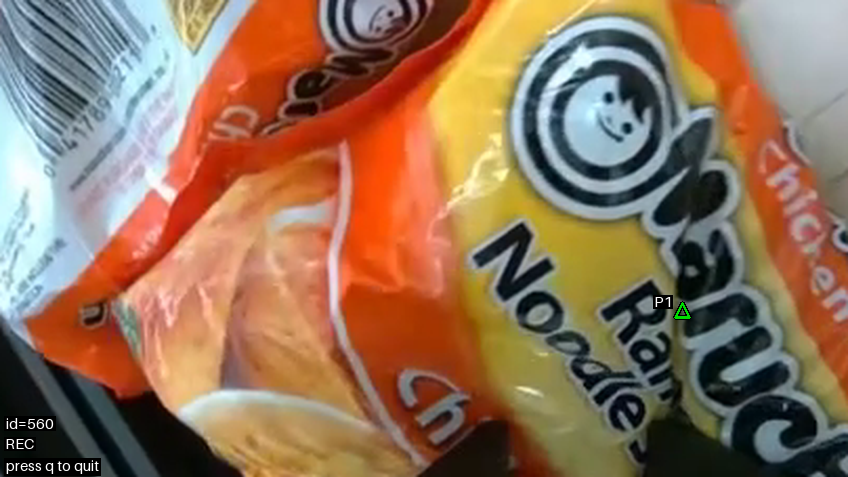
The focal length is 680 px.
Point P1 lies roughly 32 mm from the fingertips.
